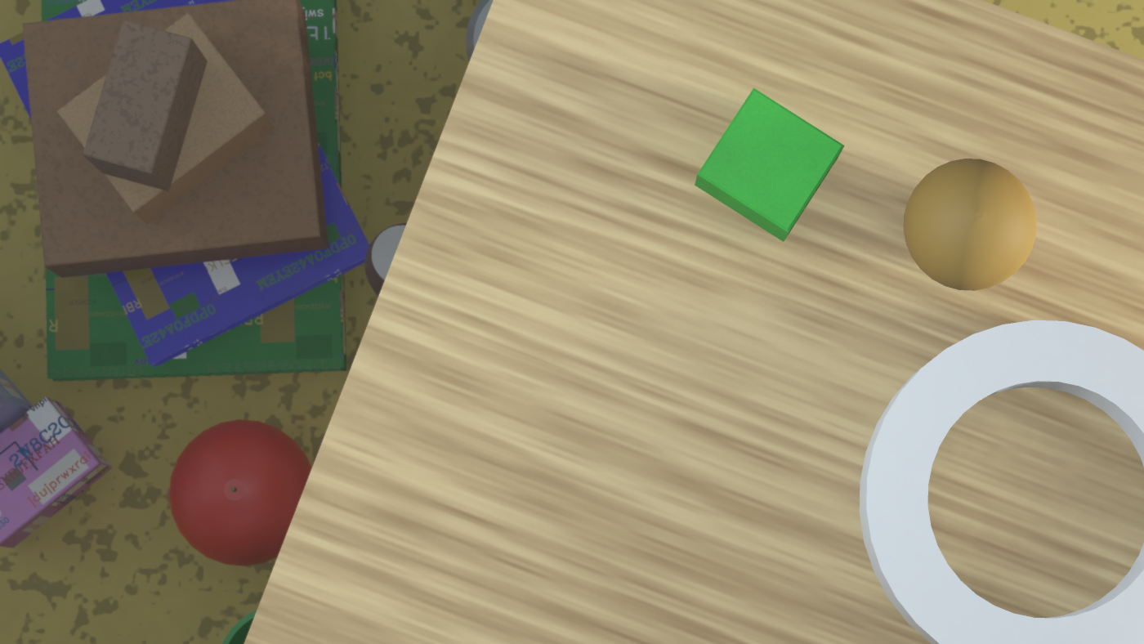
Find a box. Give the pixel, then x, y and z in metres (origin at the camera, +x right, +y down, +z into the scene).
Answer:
(223, 207), at (-0.181, -0.060, 1.472)

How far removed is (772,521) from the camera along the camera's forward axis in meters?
0.931

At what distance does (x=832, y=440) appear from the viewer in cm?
93.4

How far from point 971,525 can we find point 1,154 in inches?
30.96

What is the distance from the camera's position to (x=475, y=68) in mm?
948

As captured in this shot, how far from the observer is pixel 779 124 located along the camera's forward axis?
36.24 inches

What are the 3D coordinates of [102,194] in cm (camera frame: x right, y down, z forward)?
(-24.4, -6.6, 147.3)

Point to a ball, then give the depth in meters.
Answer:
(970,224), 0.898 meters

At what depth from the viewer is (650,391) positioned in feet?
3.072

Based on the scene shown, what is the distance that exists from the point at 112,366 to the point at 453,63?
25.0cm

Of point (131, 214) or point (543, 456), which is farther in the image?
point (131, 214)

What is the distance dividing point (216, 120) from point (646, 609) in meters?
0.577

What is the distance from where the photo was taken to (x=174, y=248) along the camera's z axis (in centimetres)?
147.0

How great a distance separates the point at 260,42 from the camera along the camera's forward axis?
1.481 m

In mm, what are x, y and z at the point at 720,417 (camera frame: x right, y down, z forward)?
(49, 31, 935)

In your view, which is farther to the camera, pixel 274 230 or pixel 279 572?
pixel 274 230

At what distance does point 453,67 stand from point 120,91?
0.245m

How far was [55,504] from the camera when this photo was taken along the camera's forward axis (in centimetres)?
151.1

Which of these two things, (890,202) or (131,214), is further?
(131,214)
